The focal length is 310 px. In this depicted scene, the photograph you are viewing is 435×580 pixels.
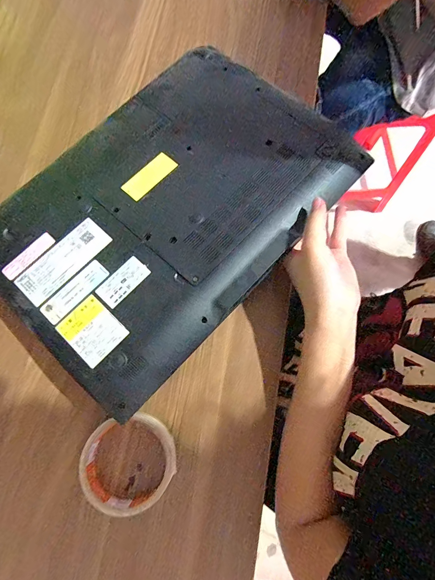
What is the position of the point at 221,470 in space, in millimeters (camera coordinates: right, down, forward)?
(4, 187, 307)

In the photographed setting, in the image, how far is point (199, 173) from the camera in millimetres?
344

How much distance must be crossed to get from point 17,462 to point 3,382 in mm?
84

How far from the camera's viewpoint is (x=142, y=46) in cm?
45.6

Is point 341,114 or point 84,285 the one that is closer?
point 84,285

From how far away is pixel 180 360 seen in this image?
285 mm

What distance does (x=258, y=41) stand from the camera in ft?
1.497

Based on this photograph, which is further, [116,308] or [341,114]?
[341,114]

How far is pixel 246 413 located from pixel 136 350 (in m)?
0.132

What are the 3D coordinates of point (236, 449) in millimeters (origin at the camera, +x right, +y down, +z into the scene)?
(20, 166, 309)

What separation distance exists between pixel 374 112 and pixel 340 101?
84 mm

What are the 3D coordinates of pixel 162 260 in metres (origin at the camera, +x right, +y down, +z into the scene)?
(-0.054, -0.027, 0.308)

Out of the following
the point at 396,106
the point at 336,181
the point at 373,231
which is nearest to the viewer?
the point at 336,181

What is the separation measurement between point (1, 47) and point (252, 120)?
1.186ft

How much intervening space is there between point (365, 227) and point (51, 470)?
1.349 m

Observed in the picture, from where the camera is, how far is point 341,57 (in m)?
0.739

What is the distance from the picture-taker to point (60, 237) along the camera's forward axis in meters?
0.327

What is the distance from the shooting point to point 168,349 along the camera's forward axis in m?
0.285

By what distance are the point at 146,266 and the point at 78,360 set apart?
0.350ft

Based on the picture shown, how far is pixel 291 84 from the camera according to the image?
452mm

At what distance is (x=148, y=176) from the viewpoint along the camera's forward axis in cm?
34.3

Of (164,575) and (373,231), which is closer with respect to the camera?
(164,575)

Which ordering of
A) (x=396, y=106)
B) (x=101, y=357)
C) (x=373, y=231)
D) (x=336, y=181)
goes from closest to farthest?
(x=101, y=357)
(x=336, y=181)
(x=396, y=106)
(x=373, y=231)
